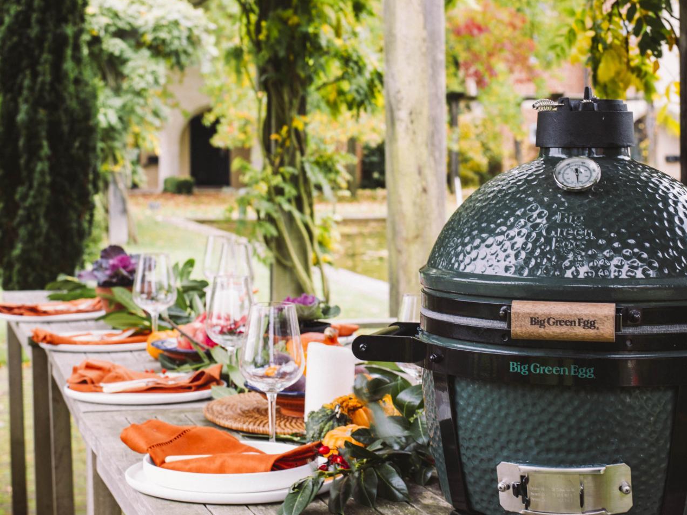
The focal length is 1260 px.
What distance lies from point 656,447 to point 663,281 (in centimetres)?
20

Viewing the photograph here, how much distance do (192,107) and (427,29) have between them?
20.1 m

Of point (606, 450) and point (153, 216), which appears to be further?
point (153, 216)

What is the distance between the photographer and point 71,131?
9.54 m

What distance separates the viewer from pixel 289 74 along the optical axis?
24.1 feet

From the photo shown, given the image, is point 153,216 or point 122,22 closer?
point 122,22

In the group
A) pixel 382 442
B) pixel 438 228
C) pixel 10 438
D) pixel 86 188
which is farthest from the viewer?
pixel 86 188

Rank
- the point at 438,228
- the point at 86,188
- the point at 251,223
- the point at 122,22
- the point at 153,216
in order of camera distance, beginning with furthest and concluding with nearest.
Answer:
the point at 153,216 > the point at 122,22 > the point at 86,188 > the point at 251,223 > the point at 438,228

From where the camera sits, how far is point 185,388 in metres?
2.59

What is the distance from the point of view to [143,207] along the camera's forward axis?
23.5 m

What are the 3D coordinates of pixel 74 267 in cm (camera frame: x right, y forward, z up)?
(-199, 940, -7)

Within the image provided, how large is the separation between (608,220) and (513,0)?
12.7 metres

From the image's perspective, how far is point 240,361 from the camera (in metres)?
2.17

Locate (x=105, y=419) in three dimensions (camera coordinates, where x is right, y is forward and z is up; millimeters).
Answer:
(-440, 2355, -300)

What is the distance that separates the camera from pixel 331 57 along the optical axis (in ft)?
24.3

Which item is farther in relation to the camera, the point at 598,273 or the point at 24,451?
the point at 24,451

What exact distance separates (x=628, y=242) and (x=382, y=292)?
362 inches

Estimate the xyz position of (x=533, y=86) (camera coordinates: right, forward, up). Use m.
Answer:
(2.53, 16.63, 2.27)

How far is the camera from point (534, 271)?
1.48 meters

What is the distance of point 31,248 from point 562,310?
8467mm

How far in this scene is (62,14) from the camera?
9.33 meters

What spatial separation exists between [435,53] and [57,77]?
4479 millimetres

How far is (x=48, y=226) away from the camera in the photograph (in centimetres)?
947
